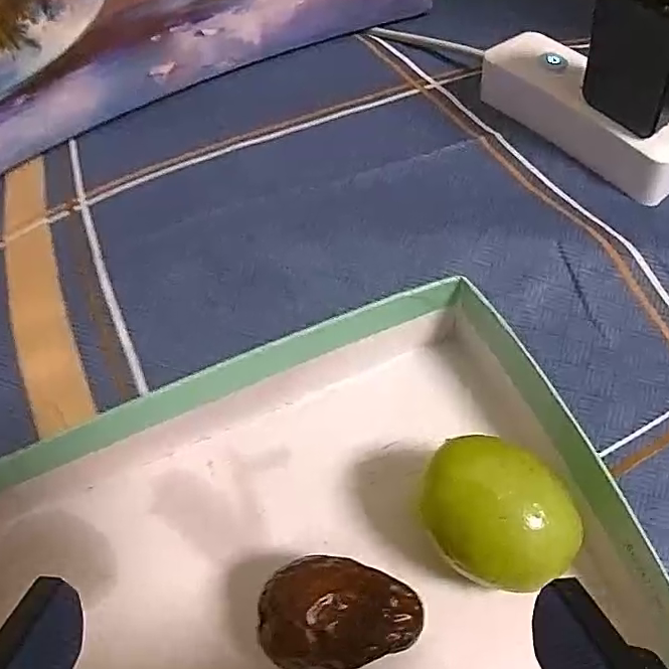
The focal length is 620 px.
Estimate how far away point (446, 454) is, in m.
0.166
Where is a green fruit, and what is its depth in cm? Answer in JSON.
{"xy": [498, 513], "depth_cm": 15.5}
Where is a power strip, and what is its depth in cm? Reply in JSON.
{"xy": [532, 76], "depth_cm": 25.9}
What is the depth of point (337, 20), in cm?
33.2
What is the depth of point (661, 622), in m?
0.148
